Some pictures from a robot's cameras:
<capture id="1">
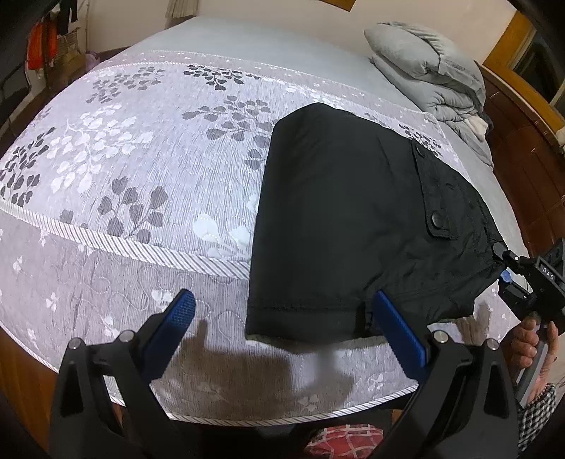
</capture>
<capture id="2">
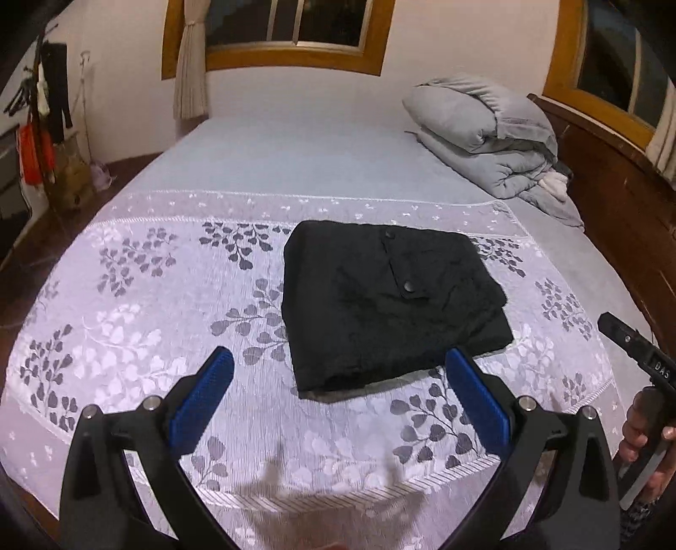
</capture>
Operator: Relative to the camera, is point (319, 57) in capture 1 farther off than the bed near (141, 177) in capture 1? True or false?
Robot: True
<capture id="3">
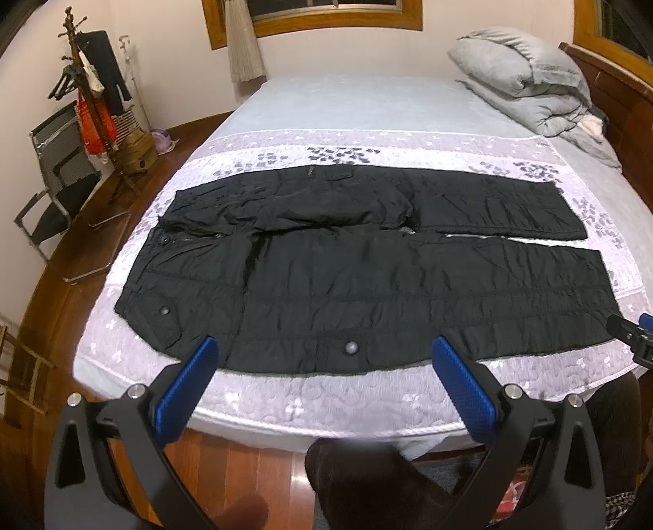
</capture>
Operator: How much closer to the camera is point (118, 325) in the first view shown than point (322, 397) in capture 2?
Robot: 148mm
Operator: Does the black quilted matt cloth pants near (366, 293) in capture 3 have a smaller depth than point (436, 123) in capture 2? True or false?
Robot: True
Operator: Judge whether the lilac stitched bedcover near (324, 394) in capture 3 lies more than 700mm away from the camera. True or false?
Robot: False
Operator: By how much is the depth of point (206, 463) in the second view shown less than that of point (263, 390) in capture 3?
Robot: 89mm
